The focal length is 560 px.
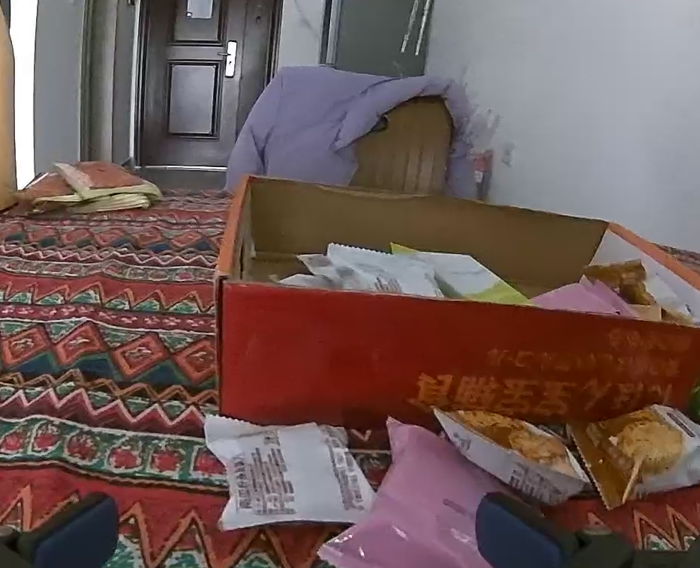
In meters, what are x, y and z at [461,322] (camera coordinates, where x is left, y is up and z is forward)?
(-0.047, -0.016, 0.235)

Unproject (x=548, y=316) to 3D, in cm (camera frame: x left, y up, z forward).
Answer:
(-8.9, -1.3, 24.0)

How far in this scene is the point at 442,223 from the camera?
45.9 cm

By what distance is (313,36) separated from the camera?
4.41 m

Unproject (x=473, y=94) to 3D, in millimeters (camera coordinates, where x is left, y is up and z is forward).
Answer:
(-542, 837, 2322)

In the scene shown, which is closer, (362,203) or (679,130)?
(362,203)

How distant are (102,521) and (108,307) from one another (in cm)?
25.5

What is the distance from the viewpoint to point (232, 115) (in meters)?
4.53

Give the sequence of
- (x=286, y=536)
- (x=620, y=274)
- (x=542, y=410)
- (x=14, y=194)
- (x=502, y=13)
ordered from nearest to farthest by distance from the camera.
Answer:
(x=286, y=536) → (x=542, y=410) → (x=620, y=274) → (x=14, y=194) → (x=502, y=13)

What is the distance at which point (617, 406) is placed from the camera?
0.27 m

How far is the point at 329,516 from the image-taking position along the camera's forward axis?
0.583 ft

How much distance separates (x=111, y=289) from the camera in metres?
0.37

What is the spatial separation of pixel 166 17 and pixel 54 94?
2016 millimetres

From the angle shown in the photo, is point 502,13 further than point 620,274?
Yes

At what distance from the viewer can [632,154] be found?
1.27 metres

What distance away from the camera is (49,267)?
1.294 feet

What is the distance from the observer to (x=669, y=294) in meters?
0.35

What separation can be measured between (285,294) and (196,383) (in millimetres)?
86

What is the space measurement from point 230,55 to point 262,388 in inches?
183.93

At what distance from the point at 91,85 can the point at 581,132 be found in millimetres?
3179

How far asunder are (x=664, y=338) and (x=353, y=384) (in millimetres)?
162

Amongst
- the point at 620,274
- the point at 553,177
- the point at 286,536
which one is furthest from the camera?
the point at 553,177
